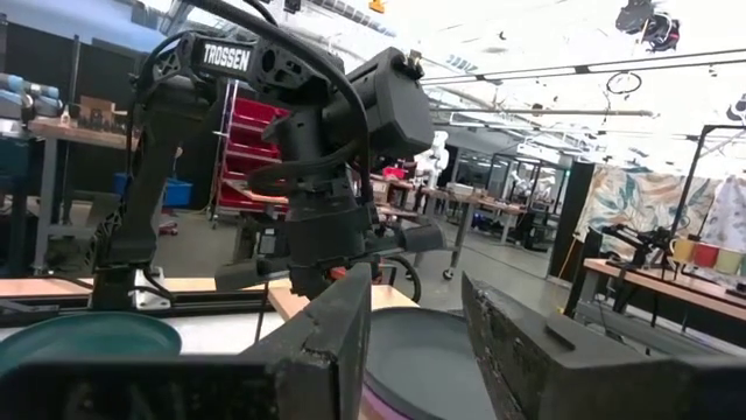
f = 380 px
[request] What is the distance between the camera and the dark plate at <434, 359>? Answer in cm. No need to be exact.
[reply] 34
[request] What's the horizontal offset of the dark plate at <434, 359> from the tool tip in this view? Answer in cm. No need to be exact. Positive means right.
[reply] +4
[request] My hand camera: how far up or down to the dark plate at <434, 359> from my aim? Answer in cm. No need to be exact. Use signs: + is down.
[reply] +19
